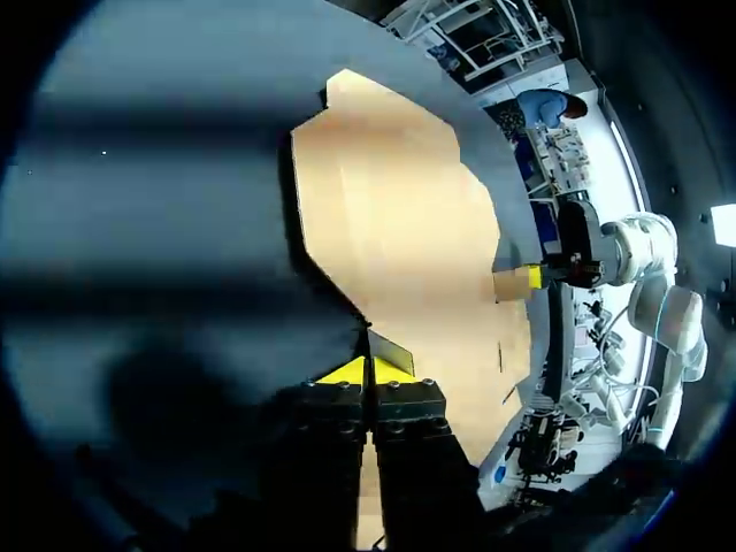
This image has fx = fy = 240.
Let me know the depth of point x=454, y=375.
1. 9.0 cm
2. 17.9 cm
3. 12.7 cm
2
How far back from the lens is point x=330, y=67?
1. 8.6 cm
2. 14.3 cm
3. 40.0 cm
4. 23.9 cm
2
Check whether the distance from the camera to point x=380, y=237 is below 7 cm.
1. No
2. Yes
1
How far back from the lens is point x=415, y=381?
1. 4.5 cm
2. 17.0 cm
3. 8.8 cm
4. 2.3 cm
3
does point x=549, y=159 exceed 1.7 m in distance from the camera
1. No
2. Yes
2
